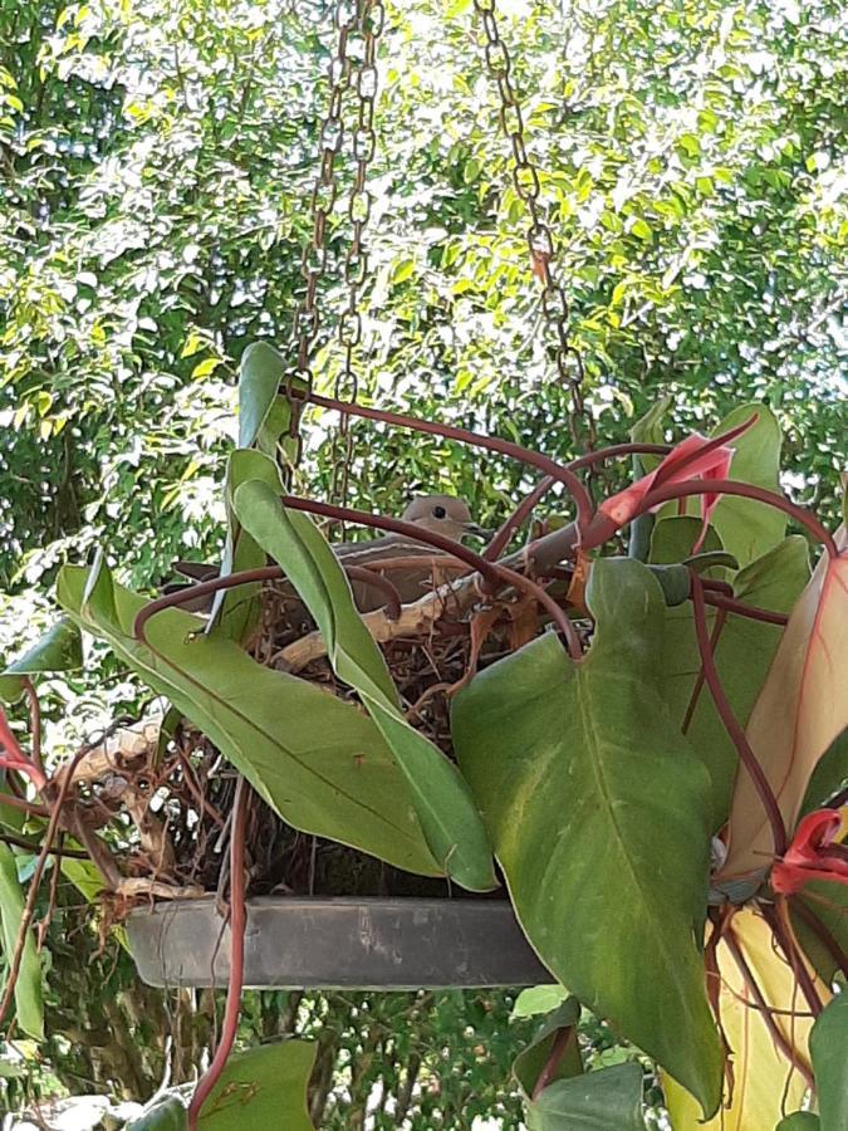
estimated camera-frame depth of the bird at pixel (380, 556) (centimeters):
136
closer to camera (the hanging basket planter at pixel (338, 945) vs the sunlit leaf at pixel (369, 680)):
sunlit leaf
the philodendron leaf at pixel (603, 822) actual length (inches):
12
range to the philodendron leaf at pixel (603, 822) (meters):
1.08
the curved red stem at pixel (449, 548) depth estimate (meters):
1.16
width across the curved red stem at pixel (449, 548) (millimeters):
7
